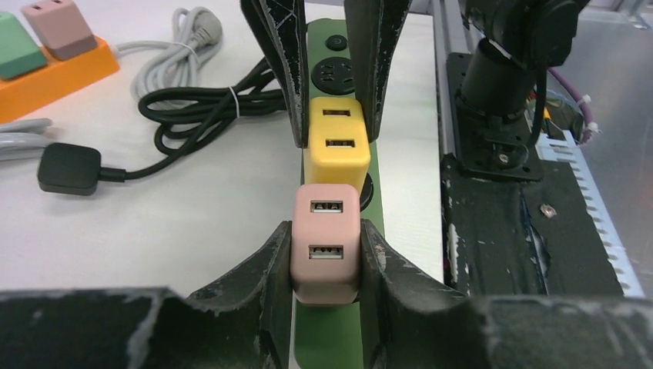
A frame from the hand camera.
For this image, determine the depth of the yellow plug @ (338, 142). Roughly 14.3 centimeters from the viewpoint.
what's the gap in depth from the pink plug @ (326, 241) to the spot at pixel (456, 221) Just about 14.0 centimeters.
Under 20 centimeters from the camera, the spot at pixel (598, 142)? no
The spot at pixel (466, 37) is how far from the camera? Approximately 45.0 centimeters.
Depth of the spot at pixel (524, 277) from the viewer? It's roughly 23.0 centimeters from the lens.
